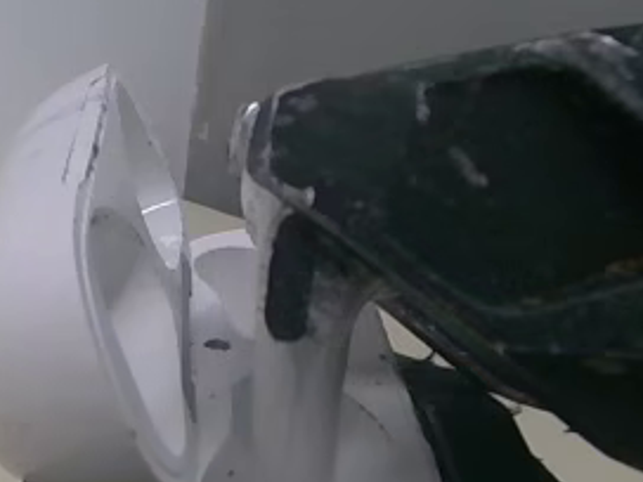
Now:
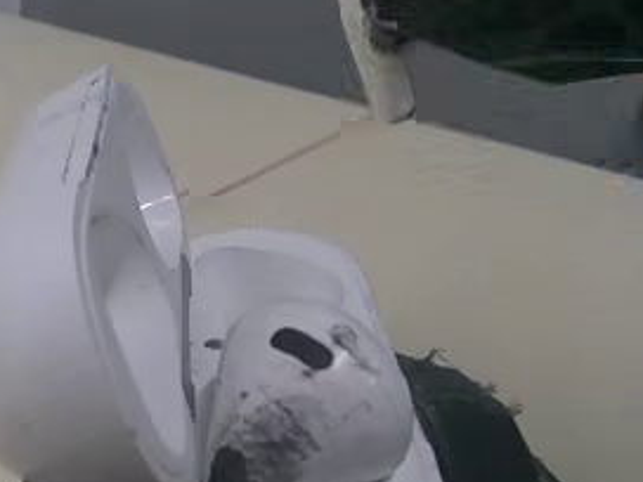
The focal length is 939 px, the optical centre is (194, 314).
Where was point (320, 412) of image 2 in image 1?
moved
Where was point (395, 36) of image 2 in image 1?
moved
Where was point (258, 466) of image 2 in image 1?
moved
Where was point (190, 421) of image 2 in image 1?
moved
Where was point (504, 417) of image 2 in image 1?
on the gripper
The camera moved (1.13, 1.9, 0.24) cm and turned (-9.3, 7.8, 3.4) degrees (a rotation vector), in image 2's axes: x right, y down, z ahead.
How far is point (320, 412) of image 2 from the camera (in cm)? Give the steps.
In image 1: it moved, so can't triangulate
Depth ≈ 6.4 cm
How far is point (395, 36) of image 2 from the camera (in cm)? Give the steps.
In image 1: it moved, so can't triangulate
Depth ≈ 11.4 cm
